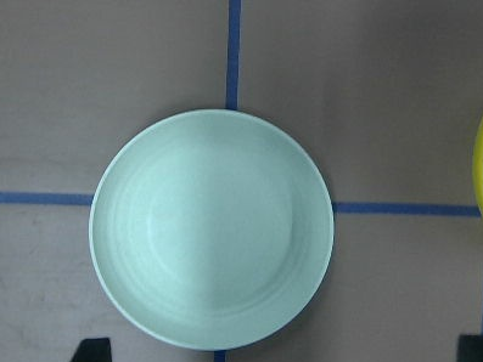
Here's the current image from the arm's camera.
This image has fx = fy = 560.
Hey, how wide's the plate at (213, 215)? 0.201 metres
